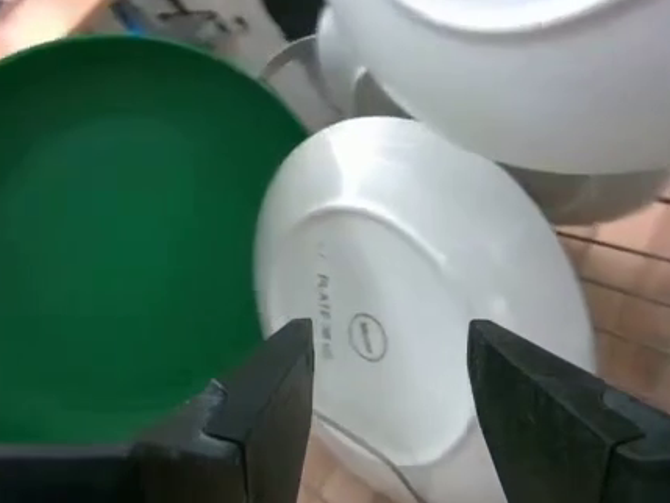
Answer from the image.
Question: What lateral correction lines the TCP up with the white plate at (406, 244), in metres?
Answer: It comes to 0.015 m to the right.

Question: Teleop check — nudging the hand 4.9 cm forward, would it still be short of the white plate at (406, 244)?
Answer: yes

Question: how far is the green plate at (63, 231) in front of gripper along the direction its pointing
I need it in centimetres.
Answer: Around 17.2 cm forward.

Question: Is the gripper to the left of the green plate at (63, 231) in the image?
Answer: no

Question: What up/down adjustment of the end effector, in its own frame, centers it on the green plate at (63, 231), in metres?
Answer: Shift 0.030 m down.

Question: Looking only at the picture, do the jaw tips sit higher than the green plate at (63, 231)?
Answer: No.

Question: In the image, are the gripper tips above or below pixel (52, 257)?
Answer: The gripper tips appear below pixel (52, 257) in the image.

